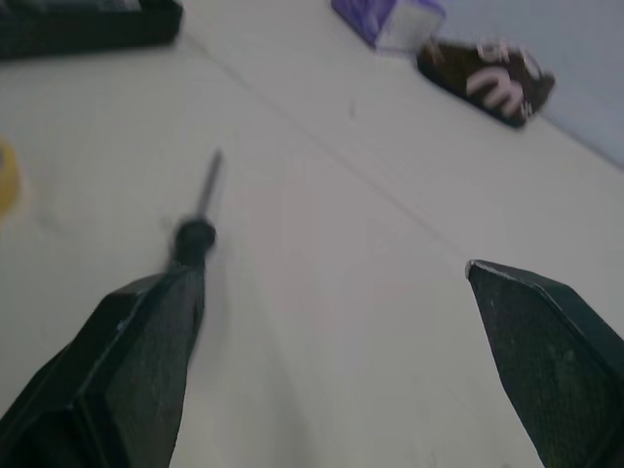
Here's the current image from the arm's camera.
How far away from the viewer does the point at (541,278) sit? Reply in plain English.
The estimated depth of the point at (541,278) from the camera is 7.7 cm.
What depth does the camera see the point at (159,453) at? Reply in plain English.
Seen from the camera, the point at (159,453) lies at a depth of 7.0 cm.
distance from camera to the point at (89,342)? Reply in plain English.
From the look of it, the point at (89,342) is 6.1 cm from the camera.
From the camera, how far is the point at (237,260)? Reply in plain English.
The point at (237,260) has a depth from the camera of 19.4 cm.
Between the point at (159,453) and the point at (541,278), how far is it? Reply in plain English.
The distance from the point at (541,278) to the point at (159,453) is 8.1 cm.
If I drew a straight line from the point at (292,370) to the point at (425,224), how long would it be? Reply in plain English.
The real-world distance between the point at (292,370) and the point at (425,224) is approximately 15.3 cm.
